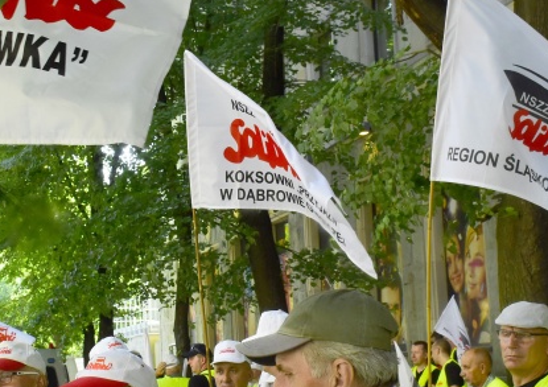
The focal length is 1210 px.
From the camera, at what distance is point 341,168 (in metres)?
24.4

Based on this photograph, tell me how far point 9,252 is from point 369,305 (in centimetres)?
2443

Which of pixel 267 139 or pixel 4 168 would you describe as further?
pixel 4 168

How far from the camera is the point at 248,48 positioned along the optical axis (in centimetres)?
1862

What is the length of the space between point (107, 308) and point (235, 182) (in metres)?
14.3

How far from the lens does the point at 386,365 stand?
3089 mm

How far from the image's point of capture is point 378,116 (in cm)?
1162

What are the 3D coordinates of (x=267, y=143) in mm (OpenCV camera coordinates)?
(-41, -306, 7434)

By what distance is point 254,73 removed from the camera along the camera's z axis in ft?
63.4

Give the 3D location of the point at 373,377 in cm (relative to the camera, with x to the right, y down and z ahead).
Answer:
(25, 46, 306)

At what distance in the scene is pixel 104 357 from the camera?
470 cm

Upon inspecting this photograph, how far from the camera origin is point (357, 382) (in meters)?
3.07

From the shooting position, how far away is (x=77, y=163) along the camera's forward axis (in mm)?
24610

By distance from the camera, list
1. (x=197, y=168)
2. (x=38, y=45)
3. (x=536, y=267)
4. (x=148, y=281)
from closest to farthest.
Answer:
(x=38, y=45), (x=197, y=168), (x=536, y=267), (x=148, y=281)

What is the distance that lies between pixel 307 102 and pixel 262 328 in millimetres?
8348

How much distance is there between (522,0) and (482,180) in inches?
138

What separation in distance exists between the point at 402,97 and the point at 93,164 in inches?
533

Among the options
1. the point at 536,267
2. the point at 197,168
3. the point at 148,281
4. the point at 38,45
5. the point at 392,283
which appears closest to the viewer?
the point at 38,45

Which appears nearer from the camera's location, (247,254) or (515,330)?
(515,330)

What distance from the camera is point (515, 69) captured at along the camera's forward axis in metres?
6.33

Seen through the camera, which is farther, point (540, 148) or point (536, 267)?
point (536, 267)

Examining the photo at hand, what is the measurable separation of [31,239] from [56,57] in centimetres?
1983

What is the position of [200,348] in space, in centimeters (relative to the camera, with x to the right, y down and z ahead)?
(-87, 183, 1428)
